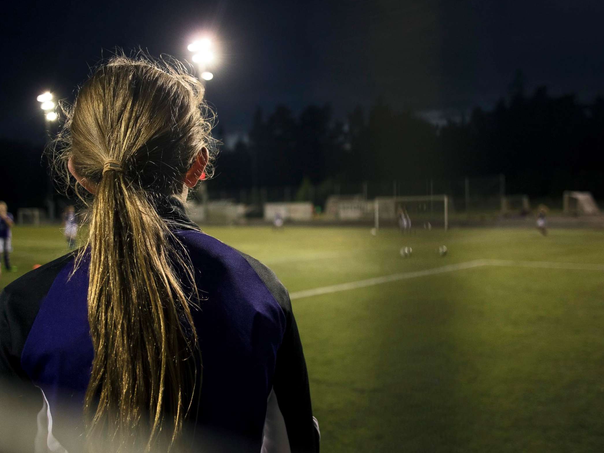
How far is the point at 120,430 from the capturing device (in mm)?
1211

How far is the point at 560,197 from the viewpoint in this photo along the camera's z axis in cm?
5384

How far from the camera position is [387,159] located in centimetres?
6183

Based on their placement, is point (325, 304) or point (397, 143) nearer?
point (325, 304)

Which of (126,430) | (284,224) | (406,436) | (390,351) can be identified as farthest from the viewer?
(284,224)

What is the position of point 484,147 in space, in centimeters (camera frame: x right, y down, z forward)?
(1946, -838, 5802)

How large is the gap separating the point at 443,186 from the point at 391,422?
44.6 m

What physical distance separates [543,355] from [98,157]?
20.8 feet

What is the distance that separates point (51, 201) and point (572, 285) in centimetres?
5302

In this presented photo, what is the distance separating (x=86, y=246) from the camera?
1273 millimetres

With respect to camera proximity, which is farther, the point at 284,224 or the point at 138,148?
the point at 284,224

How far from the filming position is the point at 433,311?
9.10m

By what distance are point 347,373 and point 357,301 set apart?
4410mm

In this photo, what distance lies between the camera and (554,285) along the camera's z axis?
11686mm

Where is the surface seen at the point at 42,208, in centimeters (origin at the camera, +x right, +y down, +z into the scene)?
(-2979, -209, 6021)

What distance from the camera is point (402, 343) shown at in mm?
7010

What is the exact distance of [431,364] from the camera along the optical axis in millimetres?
6097

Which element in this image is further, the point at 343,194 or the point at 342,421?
the point at 343,194

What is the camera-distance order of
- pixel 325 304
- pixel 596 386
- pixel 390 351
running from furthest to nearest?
pixel 325 304, pixel 390 351, pixel 596 386

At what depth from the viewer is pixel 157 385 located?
1206 millimetres

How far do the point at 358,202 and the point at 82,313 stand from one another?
164 feet

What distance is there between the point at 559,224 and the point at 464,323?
31.5m

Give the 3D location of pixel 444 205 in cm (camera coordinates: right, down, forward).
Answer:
(431, -65, 1641)
